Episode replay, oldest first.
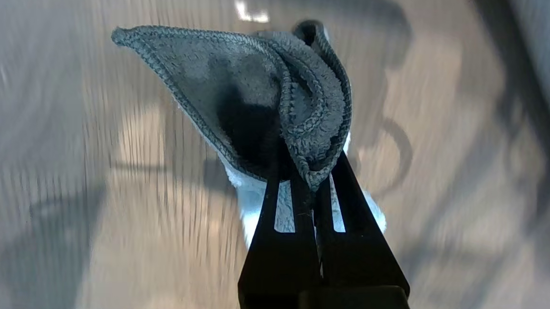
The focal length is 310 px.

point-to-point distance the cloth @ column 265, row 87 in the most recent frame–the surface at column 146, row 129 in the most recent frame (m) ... 0.096
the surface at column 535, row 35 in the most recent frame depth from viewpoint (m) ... 0.198
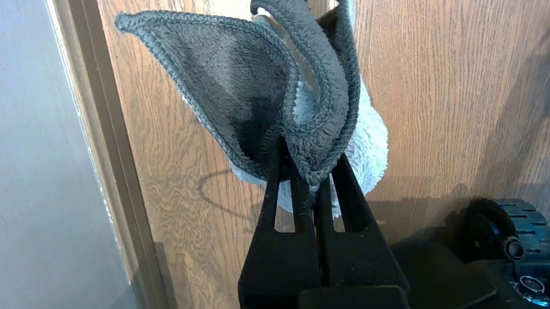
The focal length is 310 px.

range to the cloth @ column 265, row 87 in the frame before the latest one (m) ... 0.150
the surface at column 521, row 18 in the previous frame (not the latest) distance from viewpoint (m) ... 0.192
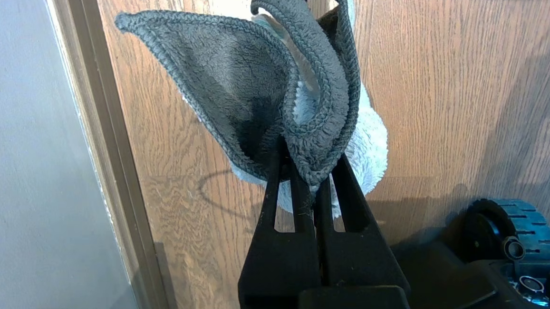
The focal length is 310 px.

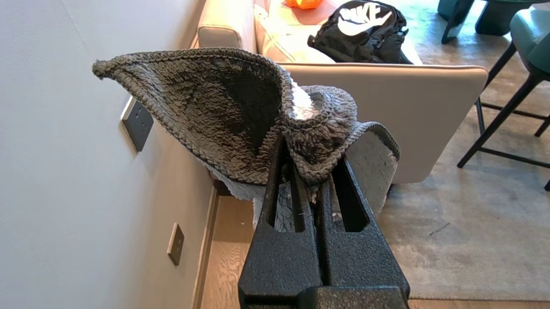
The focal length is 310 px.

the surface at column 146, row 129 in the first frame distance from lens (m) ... 0.203
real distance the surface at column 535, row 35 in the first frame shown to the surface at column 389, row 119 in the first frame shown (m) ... 0.106
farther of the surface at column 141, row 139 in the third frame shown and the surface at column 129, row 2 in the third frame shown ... surface at column 141, row 139 in the third frame shown
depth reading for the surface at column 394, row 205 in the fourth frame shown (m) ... 1.306
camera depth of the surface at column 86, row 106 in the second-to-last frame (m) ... 0.405
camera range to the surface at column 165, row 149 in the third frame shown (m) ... 0.504
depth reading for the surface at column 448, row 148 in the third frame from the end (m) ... 0.491
